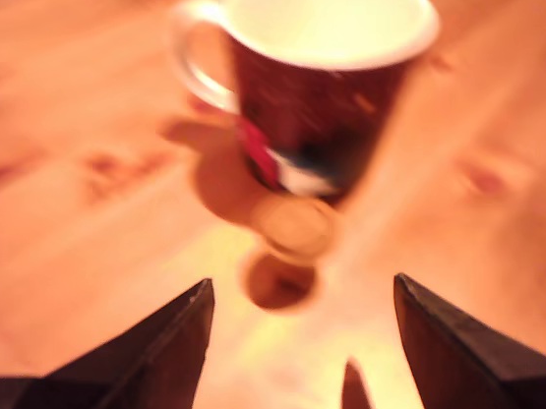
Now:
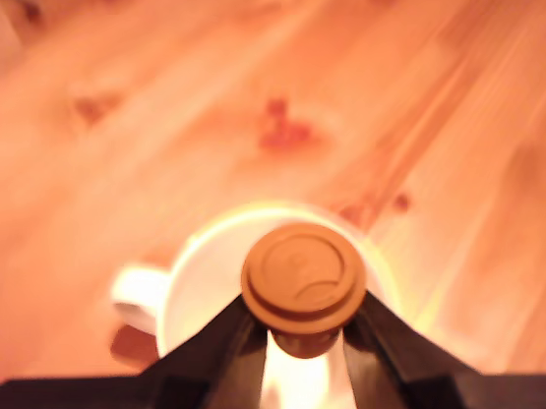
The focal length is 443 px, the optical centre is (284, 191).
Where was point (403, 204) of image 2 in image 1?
[439, 64]
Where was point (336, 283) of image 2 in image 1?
moved
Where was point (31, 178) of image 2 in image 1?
[102, 27]
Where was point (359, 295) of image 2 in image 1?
on the gripper
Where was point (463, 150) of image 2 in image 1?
[498, 35]
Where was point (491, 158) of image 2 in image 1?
[525, 41]
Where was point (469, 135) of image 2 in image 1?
[503, 26]
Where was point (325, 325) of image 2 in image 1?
moved
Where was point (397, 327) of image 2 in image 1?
on the gripper
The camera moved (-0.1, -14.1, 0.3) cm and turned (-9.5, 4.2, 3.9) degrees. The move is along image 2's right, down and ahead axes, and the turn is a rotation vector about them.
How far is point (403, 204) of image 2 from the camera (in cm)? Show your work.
Match in image 1: (439, 64)
Lens distortion: small
With the camera's turn undone = (439, 64) rotated by (9.5, -4.2, -3.9) degrees = (400, -26)
Disparity in y = -26 - 204 = -230 px
Pixels from centre = -26 - 191 = -217 px
Depth = (focal length * move down - pixels from centre * move ahead) / disparity = (443 * (-14.1) - (-217) * 0.3) / (-230) = (-6246.3 - (-65.1)) / (-230) = -6181.2 / (-230) = 26.9 cm
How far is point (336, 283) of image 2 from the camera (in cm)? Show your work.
Match in image 1: it moved, so can't triangulate
Depth ≈ 9.8 cm
